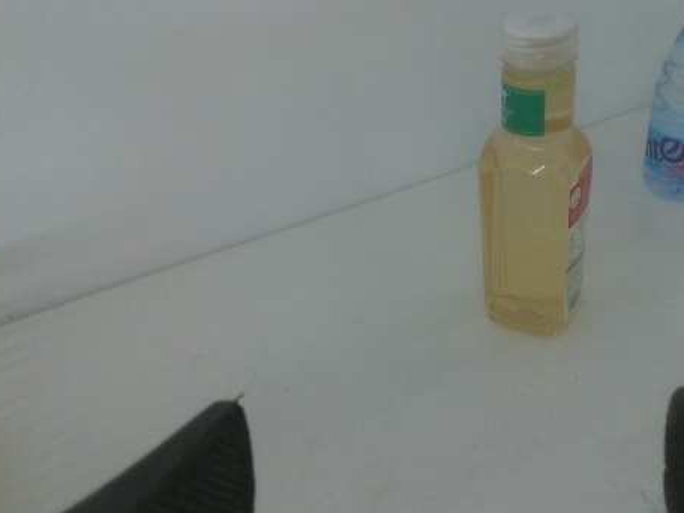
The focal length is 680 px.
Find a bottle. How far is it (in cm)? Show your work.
Location: (537, 152)
Endpoints: (479, 172), (590, 172)
Span in pixels = 590 − 479 = 111 px
True span ≈ 6.4 cm
Depth = focal length × true span / span in pixels = 680 × 6.4 / 111 = 39.2 cm
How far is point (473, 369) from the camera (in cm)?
45.3
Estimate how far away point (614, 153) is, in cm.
64.6
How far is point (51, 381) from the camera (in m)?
0.47
